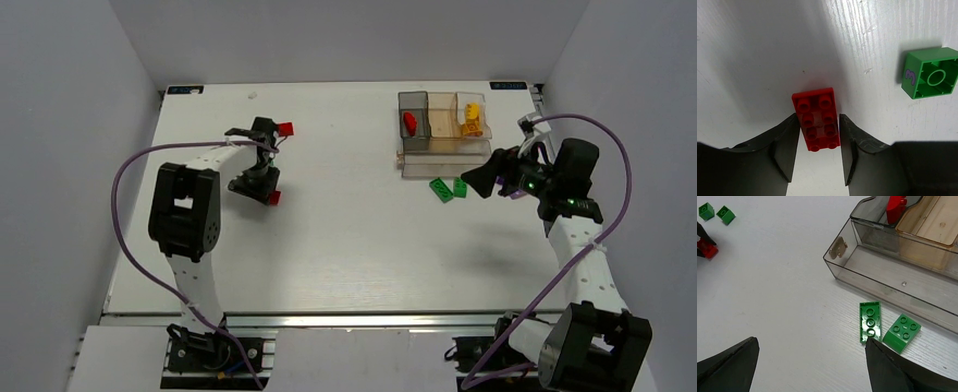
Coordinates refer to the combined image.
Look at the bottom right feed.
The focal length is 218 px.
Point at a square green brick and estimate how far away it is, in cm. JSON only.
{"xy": [902, 333], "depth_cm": 30.2}
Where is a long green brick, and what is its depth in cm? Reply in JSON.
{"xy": [870, 322], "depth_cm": 33.6}
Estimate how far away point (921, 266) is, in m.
0.342
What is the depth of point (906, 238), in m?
0.307
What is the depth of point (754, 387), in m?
0.373
